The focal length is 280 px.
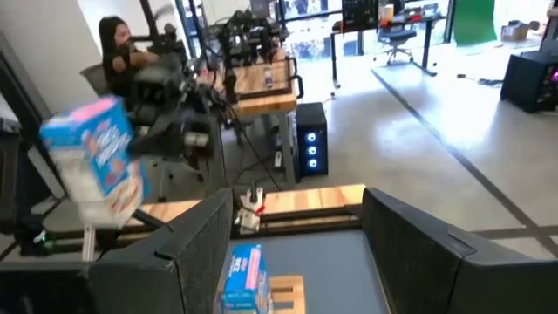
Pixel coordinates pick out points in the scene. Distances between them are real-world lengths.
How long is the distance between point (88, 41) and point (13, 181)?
3566mm

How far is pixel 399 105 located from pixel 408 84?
2.591ft

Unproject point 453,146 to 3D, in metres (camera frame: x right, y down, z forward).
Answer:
(1.575, -0.082, 2.505)

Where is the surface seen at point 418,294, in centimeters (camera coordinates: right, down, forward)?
(3.7, 3.6, 7.3)

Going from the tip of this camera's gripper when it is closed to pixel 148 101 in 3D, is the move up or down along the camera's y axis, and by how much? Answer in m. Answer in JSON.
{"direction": "up", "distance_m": 0.100}

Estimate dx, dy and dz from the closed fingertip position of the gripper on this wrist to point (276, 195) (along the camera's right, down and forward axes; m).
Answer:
(-0.011, 0.112, 0.813)

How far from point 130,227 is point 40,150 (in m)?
0.336

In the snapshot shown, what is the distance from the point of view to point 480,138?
256.1cm

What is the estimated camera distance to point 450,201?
6.258 feet

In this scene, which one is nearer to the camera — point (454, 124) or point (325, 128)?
point (325, 128)

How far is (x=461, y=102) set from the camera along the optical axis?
3266 mm

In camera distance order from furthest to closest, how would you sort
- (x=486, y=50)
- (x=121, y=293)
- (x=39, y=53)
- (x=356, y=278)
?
(x=486, y=50) > (x=39, y=53) > (x=356, y=278) > (x=121, y=293)

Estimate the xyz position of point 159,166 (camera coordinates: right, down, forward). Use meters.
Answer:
(-1.228, 0.112, 2.948)

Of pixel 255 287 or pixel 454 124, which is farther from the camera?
pixel 454 124

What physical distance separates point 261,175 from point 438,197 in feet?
4.351

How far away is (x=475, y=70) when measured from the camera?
388.1 centimetres

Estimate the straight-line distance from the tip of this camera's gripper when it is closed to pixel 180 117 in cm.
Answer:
36.5

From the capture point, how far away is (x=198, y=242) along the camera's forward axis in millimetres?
66

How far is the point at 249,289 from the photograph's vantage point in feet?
1.030

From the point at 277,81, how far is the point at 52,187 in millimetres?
2670

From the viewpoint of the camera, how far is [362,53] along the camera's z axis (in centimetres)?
461.2

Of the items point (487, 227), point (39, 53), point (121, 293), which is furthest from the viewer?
point (39, 53)

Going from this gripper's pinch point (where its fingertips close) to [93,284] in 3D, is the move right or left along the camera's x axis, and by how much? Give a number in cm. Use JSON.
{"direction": "left", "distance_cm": 3.3}

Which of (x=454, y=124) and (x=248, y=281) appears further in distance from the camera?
(x=454, y=124)

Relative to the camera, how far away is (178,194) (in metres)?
2.441

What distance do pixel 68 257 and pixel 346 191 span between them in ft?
2.802

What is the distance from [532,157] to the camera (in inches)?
86.86
